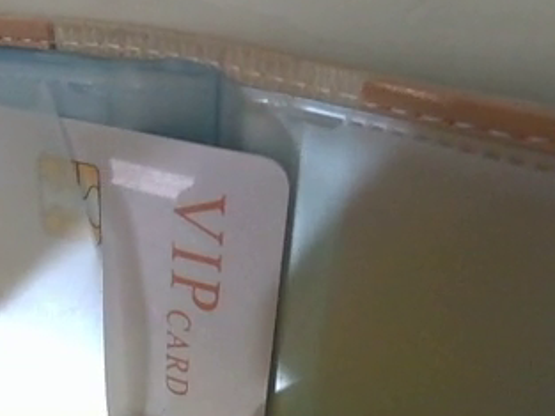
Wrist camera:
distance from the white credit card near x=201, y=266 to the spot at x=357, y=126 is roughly twenty-five millimetres
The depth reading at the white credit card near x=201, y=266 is eighty-five millimetres.
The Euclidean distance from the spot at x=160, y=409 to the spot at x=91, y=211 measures thirty millimetres.
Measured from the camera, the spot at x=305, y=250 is eighty-two millimetres away.
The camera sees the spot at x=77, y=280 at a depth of ninety-two millimetres.
